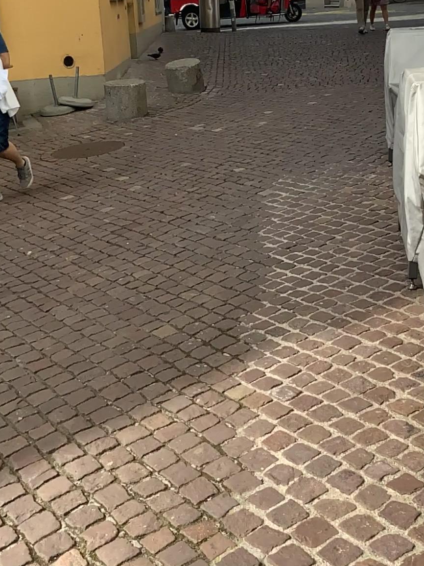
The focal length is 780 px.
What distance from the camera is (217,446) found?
2.63m

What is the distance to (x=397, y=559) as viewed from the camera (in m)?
2.00

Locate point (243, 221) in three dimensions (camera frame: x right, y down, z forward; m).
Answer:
(0.20, -0.39, 4.94)

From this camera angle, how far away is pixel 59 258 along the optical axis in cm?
483

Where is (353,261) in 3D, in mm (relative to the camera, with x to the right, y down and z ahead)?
(742, -109, 4070)

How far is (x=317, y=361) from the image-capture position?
3079mm

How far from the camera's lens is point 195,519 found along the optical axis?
2278 mm

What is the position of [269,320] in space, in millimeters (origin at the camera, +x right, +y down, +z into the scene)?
(257, 170, 3509)

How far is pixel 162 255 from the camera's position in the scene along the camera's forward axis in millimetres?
4580

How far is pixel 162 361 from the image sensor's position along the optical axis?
329cm

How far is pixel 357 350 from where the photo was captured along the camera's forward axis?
123 inches

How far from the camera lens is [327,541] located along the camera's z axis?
210 cm

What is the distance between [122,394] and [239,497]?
87cm

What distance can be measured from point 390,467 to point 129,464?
2.77 ft
